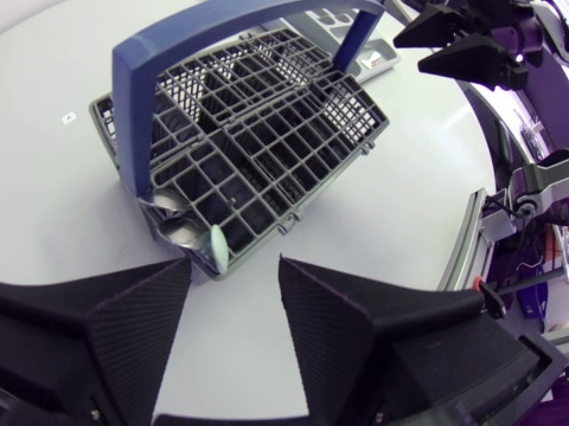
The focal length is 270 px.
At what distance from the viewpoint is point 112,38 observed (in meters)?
0.293

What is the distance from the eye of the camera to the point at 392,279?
12.95 inches

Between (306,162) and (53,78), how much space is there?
0.372 m

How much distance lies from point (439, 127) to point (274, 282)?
0.508 m

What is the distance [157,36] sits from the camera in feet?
0.215

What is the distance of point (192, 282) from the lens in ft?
0.788

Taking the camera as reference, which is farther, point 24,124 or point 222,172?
point 24,124

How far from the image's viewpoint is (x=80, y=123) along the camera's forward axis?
0.786ft

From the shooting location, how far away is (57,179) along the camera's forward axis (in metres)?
0.212

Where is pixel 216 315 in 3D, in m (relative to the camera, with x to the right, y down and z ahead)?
(-0.062, 0.099, 0.239)

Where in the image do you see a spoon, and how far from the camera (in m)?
[180, 225], 0.138 m

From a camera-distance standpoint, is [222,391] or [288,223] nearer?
[288,223]

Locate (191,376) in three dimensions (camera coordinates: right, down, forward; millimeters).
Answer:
(-80, 158, 210)

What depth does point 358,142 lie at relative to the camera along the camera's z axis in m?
0.214

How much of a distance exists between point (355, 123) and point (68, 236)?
0.294 meters

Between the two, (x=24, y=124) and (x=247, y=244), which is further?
(x=24, y=124)

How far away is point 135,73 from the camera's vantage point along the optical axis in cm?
6.4

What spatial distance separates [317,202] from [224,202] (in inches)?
7.28
